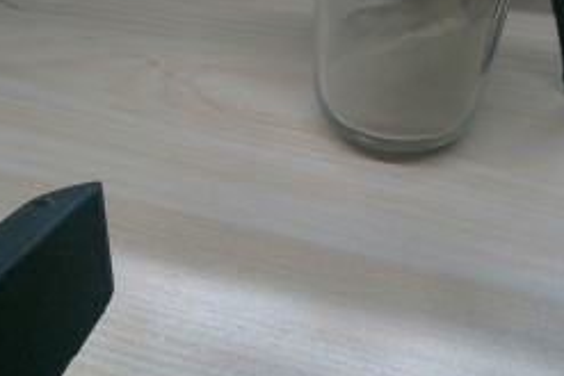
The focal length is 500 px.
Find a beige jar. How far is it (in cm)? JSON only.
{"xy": [412, 28], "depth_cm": 20.3}
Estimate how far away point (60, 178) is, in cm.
23.8
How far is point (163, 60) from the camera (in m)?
0.308
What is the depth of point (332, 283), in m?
0.197
